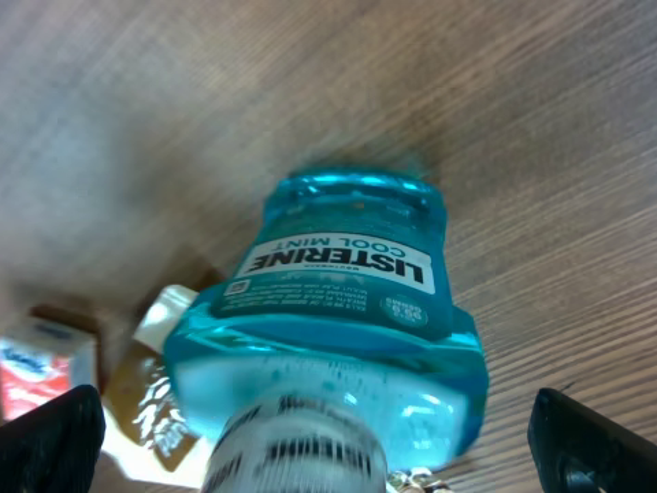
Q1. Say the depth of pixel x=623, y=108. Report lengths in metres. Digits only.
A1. 0.181

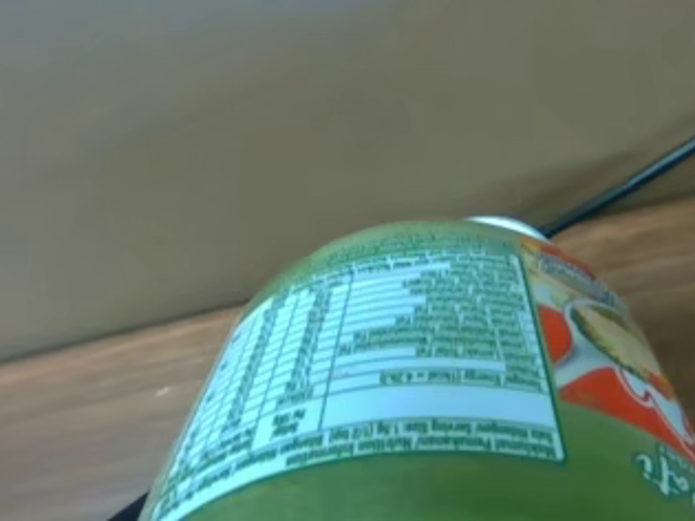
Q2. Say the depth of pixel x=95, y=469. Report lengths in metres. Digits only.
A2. 0.335

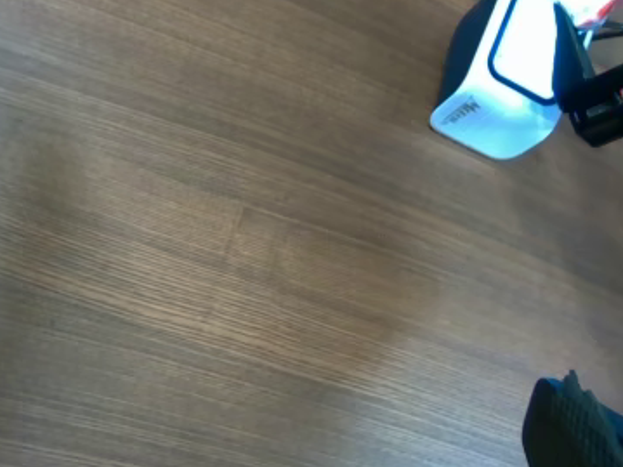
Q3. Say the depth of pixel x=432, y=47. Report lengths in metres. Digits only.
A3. 0.515

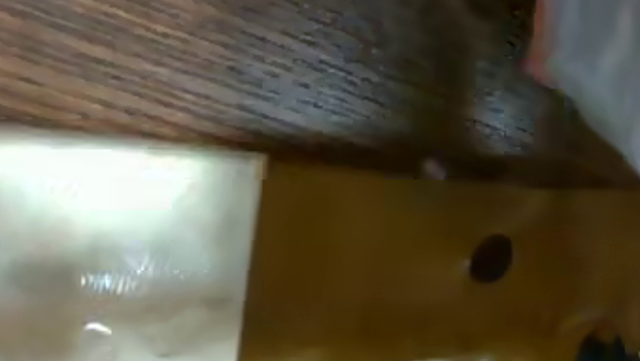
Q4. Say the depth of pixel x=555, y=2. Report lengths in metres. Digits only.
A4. 0.064

